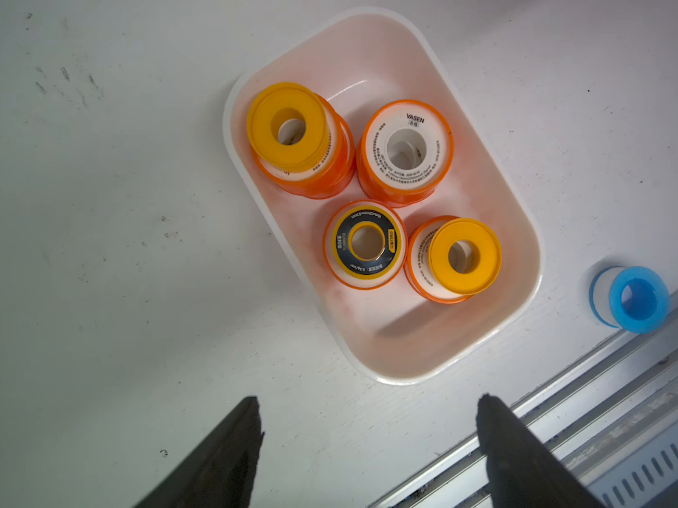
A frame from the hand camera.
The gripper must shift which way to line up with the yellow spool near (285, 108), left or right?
Left.

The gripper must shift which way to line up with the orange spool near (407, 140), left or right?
Right.

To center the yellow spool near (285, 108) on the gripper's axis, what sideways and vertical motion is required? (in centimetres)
Left by 6.7 centimetres, up by 8.0 centimetres.

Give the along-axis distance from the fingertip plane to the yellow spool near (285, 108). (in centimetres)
16.4 centimetres.

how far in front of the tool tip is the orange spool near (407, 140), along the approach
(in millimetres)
180 millimetres.

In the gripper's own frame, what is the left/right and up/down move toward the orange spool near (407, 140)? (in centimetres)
Right by 2.2 centimetres, up by 5.8 centimetres.

